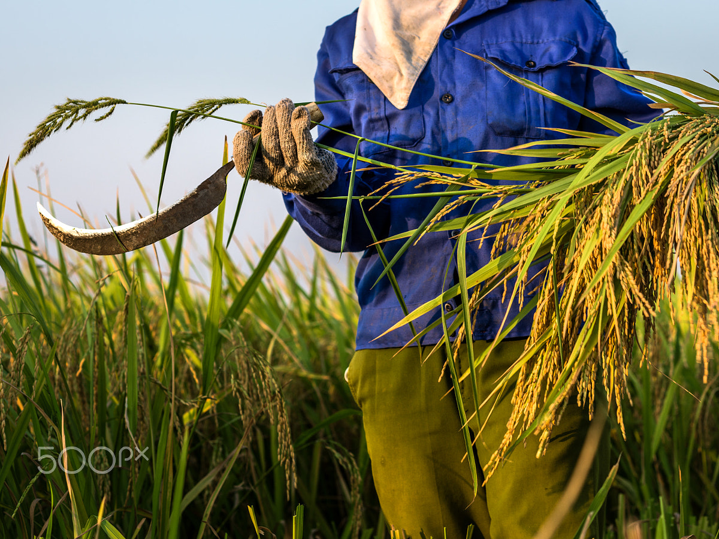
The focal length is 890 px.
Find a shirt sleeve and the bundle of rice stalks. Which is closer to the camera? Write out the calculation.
Shirt sleeve: pixel (333, 199), depth ≈ 138.4 cm
Bundle of rice stalks: pixel (655, 220), depth ≈ 116.9 cm
Depths: 116.9 < 138.4
Answer: bundle of rice stalks
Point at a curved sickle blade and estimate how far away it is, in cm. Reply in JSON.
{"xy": [144, 224], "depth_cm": 125.7}
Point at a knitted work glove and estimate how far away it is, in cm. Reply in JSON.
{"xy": [285, 150], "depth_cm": 127.8}
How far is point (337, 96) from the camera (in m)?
1.590
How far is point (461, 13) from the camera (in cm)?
153.7
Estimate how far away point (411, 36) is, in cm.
151.4
